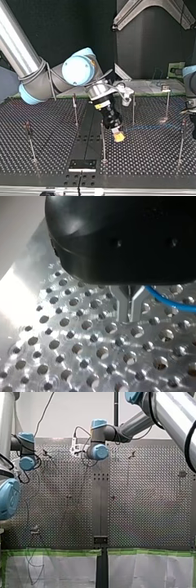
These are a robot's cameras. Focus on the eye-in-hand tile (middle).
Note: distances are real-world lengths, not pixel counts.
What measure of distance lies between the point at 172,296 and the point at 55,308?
9.5cm

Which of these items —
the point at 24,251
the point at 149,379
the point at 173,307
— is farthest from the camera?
the point at 24,251

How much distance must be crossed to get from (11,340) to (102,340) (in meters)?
0.076

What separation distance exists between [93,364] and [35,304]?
82 millimetres

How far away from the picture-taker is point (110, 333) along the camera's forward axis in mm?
177

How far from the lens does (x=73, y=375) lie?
0.166m

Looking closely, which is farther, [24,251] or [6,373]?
[24,251]

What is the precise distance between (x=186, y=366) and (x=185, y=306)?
0.131 feet

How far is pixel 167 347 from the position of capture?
0.516 feet

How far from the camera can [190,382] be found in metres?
0.141

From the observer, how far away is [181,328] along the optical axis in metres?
0.162

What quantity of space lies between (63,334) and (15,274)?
9.8 cm

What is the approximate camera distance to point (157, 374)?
0.149 meters

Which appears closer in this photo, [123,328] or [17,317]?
[123,328]

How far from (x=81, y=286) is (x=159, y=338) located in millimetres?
86

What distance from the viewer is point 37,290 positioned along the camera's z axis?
0.228m

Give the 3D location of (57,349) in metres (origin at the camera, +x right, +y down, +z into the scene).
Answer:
(-0.030, 0.041, 0.183)

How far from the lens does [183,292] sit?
177mm

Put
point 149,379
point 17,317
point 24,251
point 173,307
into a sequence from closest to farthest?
point 149,379 < point 173,307 < point 17,317 < point 24,251

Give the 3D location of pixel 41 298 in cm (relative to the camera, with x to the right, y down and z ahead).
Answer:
(-5.0, 0.4, 22.0)

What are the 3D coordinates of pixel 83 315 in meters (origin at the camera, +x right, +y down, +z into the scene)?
(-0.011, 0.017, 0.195)

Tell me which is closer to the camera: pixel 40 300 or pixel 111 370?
pixel 111 370

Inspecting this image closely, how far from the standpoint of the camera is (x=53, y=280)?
0.754 feet
